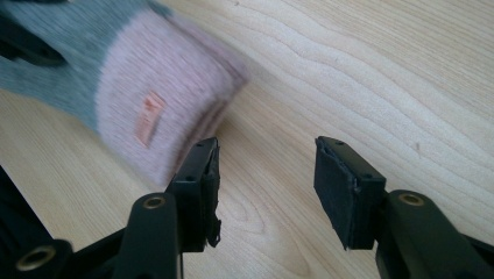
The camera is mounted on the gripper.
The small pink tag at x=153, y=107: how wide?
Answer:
about 11 millimeters
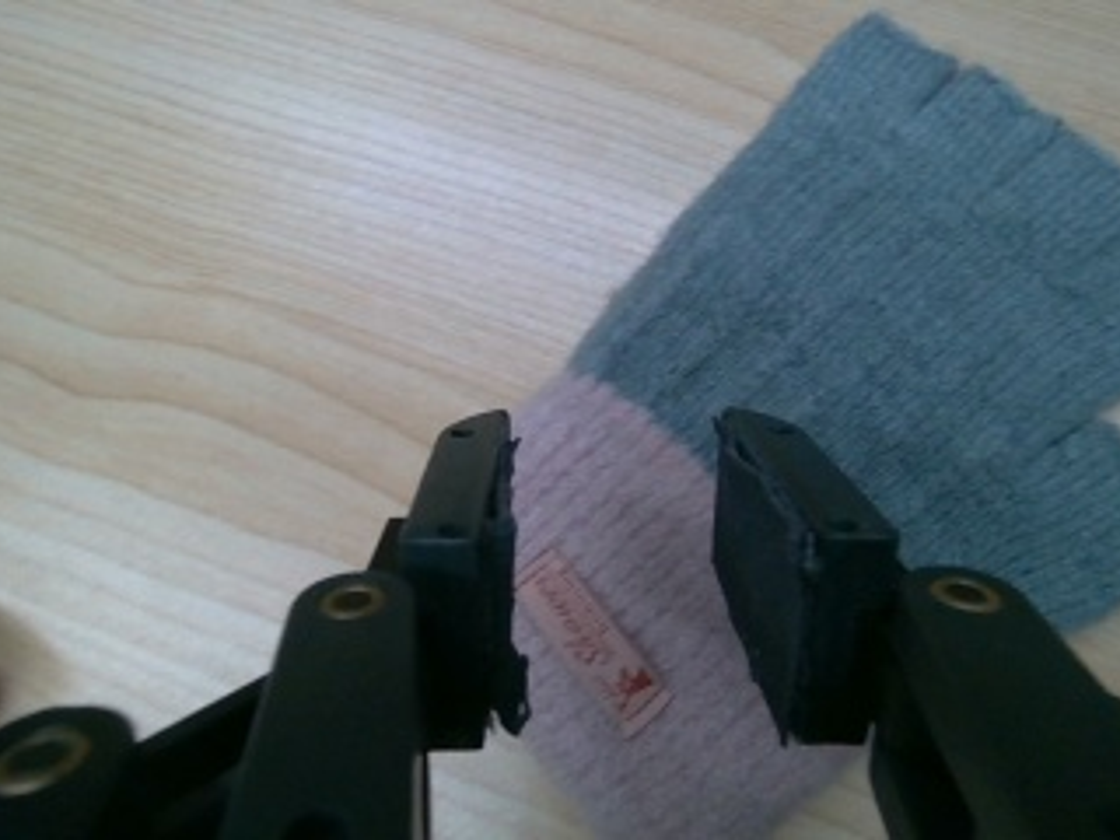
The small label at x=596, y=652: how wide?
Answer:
about 10 millimeters
